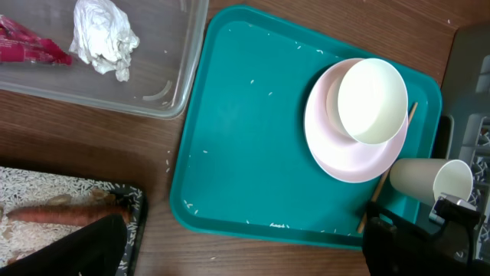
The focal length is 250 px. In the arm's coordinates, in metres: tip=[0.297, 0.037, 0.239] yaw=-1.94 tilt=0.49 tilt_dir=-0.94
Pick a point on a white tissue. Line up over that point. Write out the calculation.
White tissue: at (106, 41)
Where the gripper would land: (194, 154)
Offset right in the image ~ -0.094 m
Offset up in the image ~ 0.126 m
Image right, in the arm's axes = (cos(yaw), sin(yaw)) = (cos(-1.94), sin(-1.94)) = (-0.361, -0.933)
Image up, in the arm's axes = (-sin(yaw), cos(yaw)) = (0.933, -0.361)
Move = offset right * image right + offset up * image up = -0.094 * (-0.361, -0.933) + 0.126 * (0.933, -0.361) = (0.151, 0.042) m
Target = tip + move = (0.297, 0.037) + (0.151, 0.042) = (0.448, 0.079) m
Distance to move = sqrt(0.151**2 + 0.042**2) = 0.157 m
Lined up before moving (within 0.02 m)? 0.157 >= 0.02, so no
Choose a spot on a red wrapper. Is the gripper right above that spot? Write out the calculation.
Red wrapper: at (24, 48)
Where the gripper would land: (194, 154)
Offset right in the image ~ -0.170 m
Offset up in the image ~ 0.115 m
Image right, in the arm's axes = (cos(yaw), sin(yaw)) = (cos(-1.94), sin(-1.94)) = (-0.361, -0.933)
Image up, in the arm's axes = (-sin(yaw), cos(yaw)) = (0.933, -0.361)
Move = offset right * image right + offset up * image up = -0.170 * (-0.361, -0.933) + 0.115 * (0.933, -0.361) = (0.169, 0.117) m
Target = tip + move = (0.297, 0.037) + (0.169, 0.117) = (0.466, 0.154) m
Distance to move = sqrt(0.169**2 + 0.117**2) = 0.206 m
Lined up (within 0.02 m)? 0.206 >= 0.02, so no
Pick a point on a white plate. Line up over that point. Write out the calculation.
White plate: at (354, 161)
Where the gripper would land: (194, 154)
Offset right in the image ~ 0.250 m
Offset up in the image ~ -0.016 m
Image right, in the arm's axes = (cos(yaw), sin(yaw)) = (cos(-1.94), sin(-1.94)) = (-0.361, -0.933)
Image up, in the arm's axes = (-sin(yaw), cos(yaw)) = (0.933, -0.361)
Move = offset right * image right + offset up * image up = 0.250 * (-0.361, -0.933) + (-0.016) * (0.933, -0.361) = (-0.105, -0.227) m
Target = tip + move = (0.297, 0.037) + (-0.105, -0.227) = (0.192, -0.190) m
Distance to move = sqrt((-0.105)**2 + (-0.227)**2) = 0.250 m
Lined up before moving (within 0.02 m)? 0.250 >= 0.02, so no
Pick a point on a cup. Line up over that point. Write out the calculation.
Cup: at (423, 177)
Where the gripper would land: (194, 154)
Offset right in the image ~ 0.318 m
Offset up in the image ~ -0.033 m
Image right, in the arm's axes = (cos(yaw), sin(yaw)) = (cos(-1.94), sin(-1.94)) = (-0.361, -0.933)
Image up, in the arm's axes = (-sin(yaw), cos(yaw)) = (0.933, -0.361)
Move = offset right * image right + offset up * image up = 0.318 * (-0.361, -0.933) + (-0.033) * (0.933, -0.361) = (-0.146, -0.285) m
Target = tip + move = (0.297, 0.037) + (-0.146, -0.285) = (0.151, -0.248) m
Distance to move = sqrt((-0.146)**2 + (-0.285)**2) = 0.320 m
Lined up before moving (within 0.02 m)? 0.320 >= 0.02, so no
